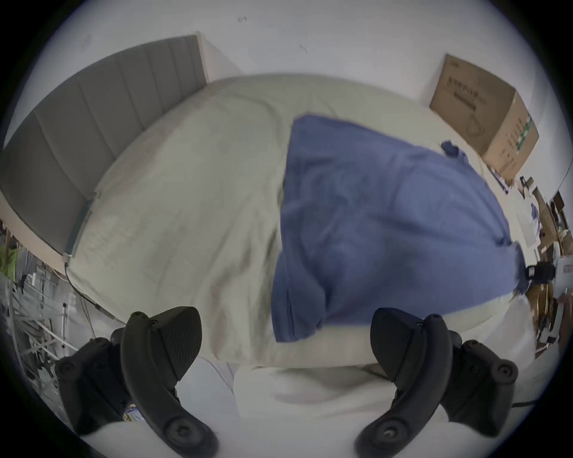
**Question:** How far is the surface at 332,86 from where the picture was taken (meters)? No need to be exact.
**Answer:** Approx. 0.54 meters

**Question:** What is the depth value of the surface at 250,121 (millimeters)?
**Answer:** Approx. 317 millimeters

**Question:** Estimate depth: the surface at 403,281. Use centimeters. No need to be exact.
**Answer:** Approx. 15 centimeters

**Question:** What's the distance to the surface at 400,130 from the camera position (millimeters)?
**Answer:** Approx. 339 millimeters

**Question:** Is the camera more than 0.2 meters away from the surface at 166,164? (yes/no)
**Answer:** Yes

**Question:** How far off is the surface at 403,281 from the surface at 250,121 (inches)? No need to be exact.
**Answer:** Approx. 16 inches

